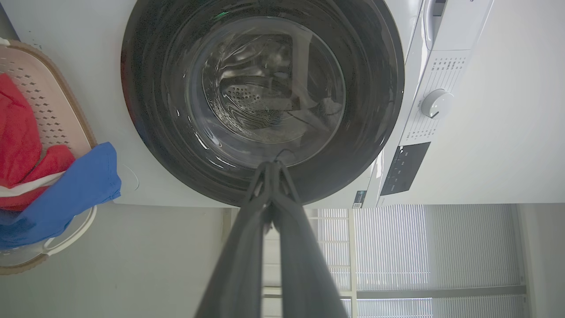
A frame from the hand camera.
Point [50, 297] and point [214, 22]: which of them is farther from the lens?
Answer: point [50, 297]
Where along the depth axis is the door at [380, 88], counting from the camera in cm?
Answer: 36.6 cm
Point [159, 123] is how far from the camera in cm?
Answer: 40.8 cm
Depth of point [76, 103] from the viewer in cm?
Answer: 37.3 cm
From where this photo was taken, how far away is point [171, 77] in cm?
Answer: 37.8 cm
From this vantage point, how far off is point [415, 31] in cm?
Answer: 35.4 cm
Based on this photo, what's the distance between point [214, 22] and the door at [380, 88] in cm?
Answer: 29.6 cm
